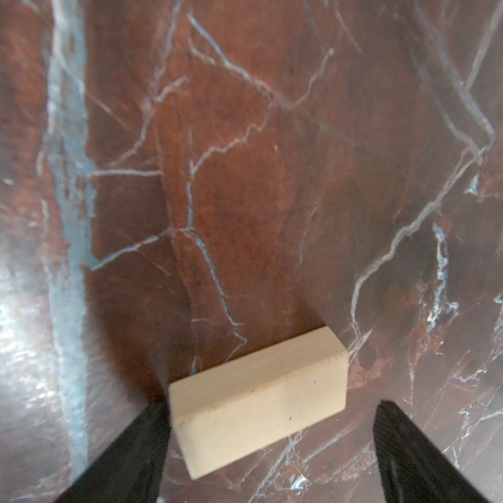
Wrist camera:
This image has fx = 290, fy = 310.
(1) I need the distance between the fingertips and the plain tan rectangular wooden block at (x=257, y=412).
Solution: 0.7 centimeters
